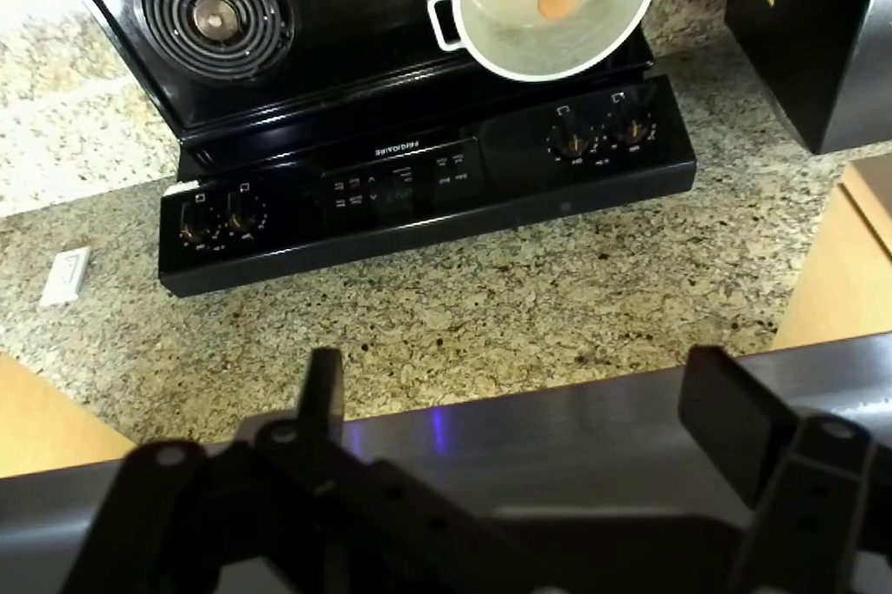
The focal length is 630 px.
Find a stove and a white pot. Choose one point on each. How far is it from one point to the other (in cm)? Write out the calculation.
Stove: at (366, 150), depth ≈ 94.7 cm
White pot: at (531, 48), depth ≈ 86.4 cm
Gap in the image plane ≈ 25.7 cm
Depth gap = 94.7 - 86.4 = 8.3 cm
Straight-line distance = sqrt(gap in the image plane^2 + depth gap^2) = sqrt(25.7^2 + 8.3^2) = 27.0 cm
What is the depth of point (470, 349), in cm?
82.8
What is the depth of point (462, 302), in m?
0.875
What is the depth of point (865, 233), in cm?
48.2
